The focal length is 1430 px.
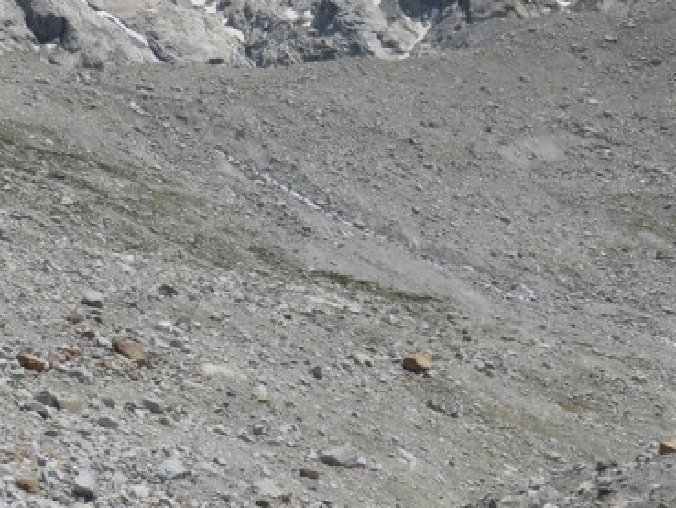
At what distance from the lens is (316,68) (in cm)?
5710

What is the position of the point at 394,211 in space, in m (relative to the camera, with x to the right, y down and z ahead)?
(1.85, -1.35, 45.95)

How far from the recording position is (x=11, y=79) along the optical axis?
4639 centimetres

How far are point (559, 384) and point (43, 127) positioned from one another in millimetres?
17608

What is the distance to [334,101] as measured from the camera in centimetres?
5377

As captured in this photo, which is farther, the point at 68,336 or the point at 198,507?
the point at 68,336

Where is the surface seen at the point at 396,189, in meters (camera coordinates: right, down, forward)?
(1.98, -2.13, 47.68)

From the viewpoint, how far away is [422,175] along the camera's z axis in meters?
49.5

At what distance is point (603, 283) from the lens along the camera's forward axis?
44654 millimetres

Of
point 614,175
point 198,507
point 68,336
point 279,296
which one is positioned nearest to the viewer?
point 198,507

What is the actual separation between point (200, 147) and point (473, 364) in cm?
1578

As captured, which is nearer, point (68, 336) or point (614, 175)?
point (68, 336)

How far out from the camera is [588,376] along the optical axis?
35.6 metres

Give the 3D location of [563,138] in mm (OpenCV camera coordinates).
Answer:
(8795, -4505, 55305)

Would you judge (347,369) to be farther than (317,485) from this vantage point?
Yes

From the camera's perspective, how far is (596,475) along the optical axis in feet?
75.4

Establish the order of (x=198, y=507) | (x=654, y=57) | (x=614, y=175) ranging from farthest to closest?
(x=654, y=57) > (x=614, y=175) > (x=198, y=507)

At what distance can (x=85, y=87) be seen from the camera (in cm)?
4832

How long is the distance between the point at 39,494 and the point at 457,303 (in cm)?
2036

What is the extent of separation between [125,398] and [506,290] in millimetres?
18994

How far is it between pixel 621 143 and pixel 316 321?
2553 cm

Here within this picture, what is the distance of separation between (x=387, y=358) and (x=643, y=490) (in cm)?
1189

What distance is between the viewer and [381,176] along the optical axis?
4839cm
